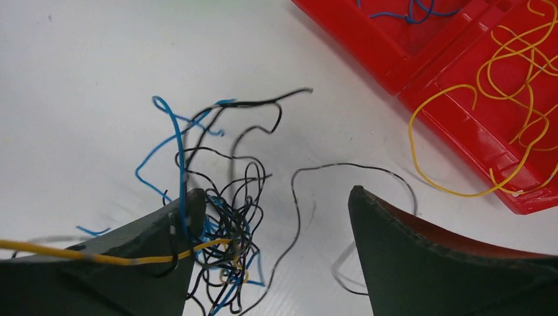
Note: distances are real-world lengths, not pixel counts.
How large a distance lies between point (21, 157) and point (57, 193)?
53 mm

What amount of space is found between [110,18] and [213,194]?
202 mm

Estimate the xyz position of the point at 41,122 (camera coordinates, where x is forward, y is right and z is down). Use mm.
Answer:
(270, -229, -37)

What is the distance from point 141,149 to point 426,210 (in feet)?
0.823

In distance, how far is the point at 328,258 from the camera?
0.231m

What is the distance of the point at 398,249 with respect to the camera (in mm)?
87

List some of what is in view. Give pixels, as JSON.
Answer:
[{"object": "cables", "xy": [224, 224]}]

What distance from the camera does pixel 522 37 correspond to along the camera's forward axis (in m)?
0.223

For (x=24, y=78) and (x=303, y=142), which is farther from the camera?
(x=24, y=78)

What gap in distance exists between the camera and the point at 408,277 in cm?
8.0

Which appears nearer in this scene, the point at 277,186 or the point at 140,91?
the point at 277,186

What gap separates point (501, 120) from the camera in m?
0.223

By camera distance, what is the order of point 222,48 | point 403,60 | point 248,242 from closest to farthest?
point 403,60
point 248,242
point 222,48

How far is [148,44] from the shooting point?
0.267 metres

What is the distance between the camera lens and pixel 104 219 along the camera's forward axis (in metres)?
0.253

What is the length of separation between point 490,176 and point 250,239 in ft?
0.601

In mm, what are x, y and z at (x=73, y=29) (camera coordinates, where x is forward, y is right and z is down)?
(277, -203, -129)

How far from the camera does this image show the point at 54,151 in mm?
266
